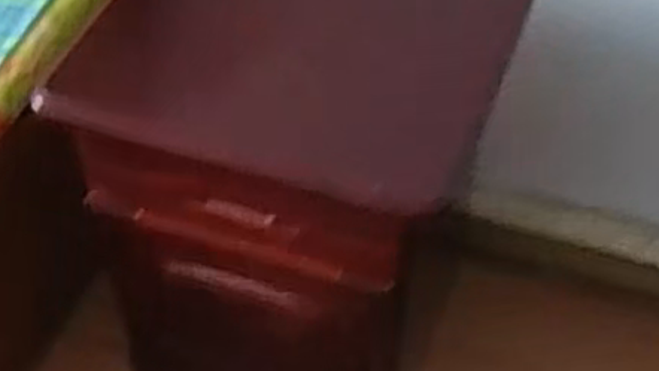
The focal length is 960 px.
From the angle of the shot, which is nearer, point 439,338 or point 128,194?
point 128,194

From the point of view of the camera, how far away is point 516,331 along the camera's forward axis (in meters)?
1.457

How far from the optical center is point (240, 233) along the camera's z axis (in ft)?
3.286

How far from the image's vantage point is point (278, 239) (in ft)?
3.247

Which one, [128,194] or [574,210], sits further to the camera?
[574,210]

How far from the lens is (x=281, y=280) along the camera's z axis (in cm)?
106.2

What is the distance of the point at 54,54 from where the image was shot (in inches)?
45.41

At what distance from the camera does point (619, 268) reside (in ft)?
4.678

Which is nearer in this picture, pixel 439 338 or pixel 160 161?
pixel 160 161

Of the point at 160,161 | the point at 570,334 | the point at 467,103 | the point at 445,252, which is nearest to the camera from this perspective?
the point at 160,161

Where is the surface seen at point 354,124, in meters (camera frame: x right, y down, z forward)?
(0.028, -0.070, 1.137)

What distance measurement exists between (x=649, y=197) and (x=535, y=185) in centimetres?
15.8

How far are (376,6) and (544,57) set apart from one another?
0.378 metres

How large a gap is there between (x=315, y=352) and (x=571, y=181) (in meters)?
0.516

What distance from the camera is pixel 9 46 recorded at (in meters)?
1.150

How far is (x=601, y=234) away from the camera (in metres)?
1.425

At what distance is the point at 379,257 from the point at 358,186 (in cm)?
23.6

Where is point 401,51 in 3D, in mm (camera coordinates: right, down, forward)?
(81, -150, 1111)

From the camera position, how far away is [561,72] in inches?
54.64

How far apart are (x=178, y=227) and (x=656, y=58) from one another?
0.726m

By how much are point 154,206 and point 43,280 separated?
1.385 feet

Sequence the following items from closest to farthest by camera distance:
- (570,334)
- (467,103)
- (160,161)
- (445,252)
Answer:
(160,161) < (467,103) < (445,252) < (570,334)

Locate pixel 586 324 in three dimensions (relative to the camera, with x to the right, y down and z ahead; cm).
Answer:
(38.5, 20.9, 145.1)
